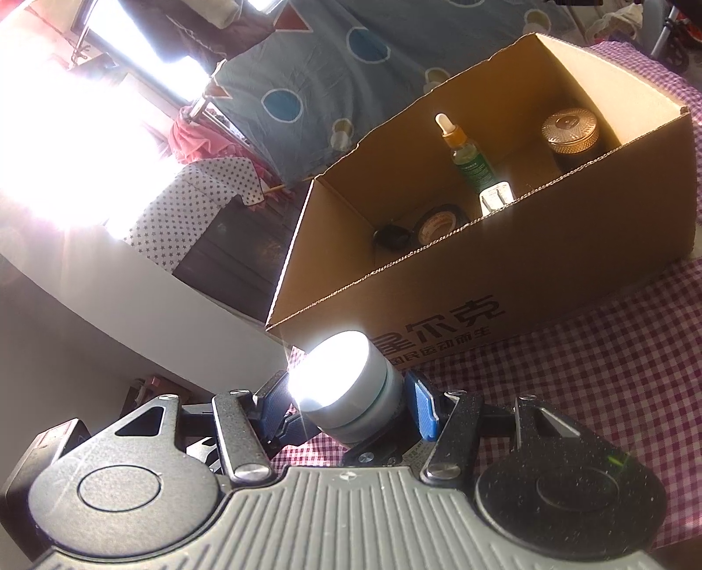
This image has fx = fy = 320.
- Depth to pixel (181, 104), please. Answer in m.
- 1.667 m
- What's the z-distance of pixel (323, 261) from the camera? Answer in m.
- 0.304 m
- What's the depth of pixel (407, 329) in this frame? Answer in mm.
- 215 mm
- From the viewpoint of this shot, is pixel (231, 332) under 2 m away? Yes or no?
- Yes
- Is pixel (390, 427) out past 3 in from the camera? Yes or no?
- Yes
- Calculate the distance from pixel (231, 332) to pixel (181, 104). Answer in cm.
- 168.2 cm
